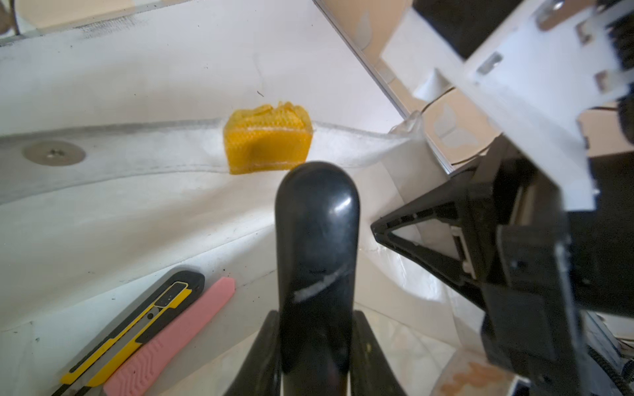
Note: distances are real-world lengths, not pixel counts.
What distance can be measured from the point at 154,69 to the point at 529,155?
1.403 ft

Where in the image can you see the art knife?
[317,223]

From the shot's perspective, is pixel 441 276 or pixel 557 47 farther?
pixel 441 276

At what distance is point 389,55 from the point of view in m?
0.094

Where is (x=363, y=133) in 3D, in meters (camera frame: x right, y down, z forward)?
(0.022, -0.027, 0.101)

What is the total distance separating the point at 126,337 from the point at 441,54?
33.7 cm

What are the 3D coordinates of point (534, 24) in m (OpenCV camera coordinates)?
(0.068, -0.050, 0.069)

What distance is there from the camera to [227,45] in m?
0.371

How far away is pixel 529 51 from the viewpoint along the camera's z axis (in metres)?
0.071

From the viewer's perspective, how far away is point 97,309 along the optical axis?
233mm

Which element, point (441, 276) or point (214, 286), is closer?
point (441, 276)

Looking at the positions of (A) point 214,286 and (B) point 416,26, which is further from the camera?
(A) point 214,286

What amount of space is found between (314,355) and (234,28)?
1.544 ft

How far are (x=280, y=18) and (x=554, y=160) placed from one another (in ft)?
1.599

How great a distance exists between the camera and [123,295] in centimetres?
24.2

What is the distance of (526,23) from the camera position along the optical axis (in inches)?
2.67

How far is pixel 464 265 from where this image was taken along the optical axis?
0.373 feet

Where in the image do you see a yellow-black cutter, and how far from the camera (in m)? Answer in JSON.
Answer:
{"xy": [137, 326], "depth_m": 0.232}

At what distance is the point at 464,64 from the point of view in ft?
0.249
